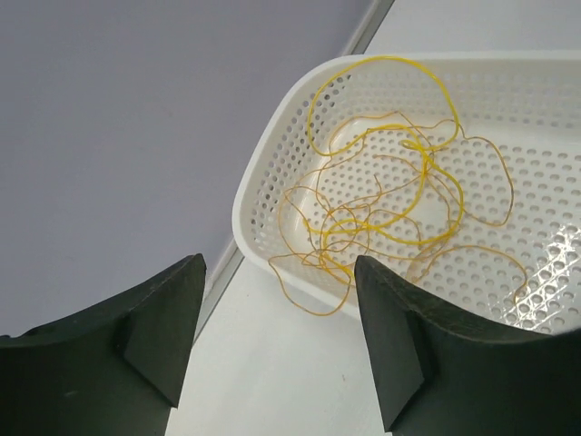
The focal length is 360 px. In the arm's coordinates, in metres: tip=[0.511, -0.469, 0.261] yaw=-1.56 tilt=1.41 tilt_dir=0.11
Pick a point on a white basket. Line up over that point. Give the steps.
White basket: pixel (515, 99)
Where the gripper would land: (418, 342)
Offset right in the picture ≈ 0.129 m
Offset up in the picture ≈ 0.184 m
Picture right, in the arm's axes = (cos(yaw), sin(yaw)) = (cos(-1.56), sin(-1.56)) = (0.011, -1.000)
Picture up, in the arm's axes = (-sin(yaw), cos(yaw)) = (1.000, 0.011)
Move = offset right × picture right + offset up × picture up = 0.129 × (0.011, -1.000) + 0.184 × (1.000, 0.011) = (0.185, -0.127) m
Goal = tip + move = (0.511, -0.469) + (0.185, -0.127) = (0.696, -0.596) m
Length of the move = √(0.185² + (-0.127)²) = 0.224 m
Lined up before the move (within 0.02 m)? 0.224 ≥ 0.02, so no
